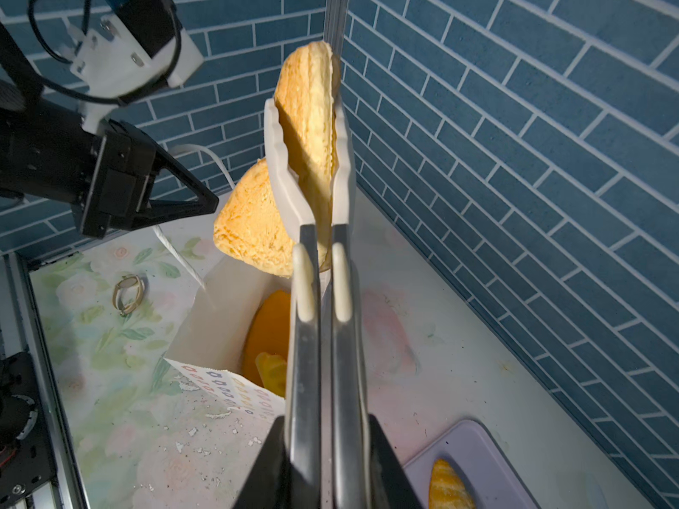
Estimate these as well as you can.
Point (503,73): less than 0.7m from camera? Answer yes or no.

yes

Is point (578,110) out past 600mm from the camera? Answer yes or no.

no

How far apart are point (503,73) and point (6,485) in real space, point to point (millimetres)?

886mm

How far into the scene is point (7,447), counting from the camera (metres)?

0.361m

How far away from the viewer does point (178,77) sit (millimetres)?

184mm

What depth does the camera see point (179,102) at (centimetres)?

55.0cm

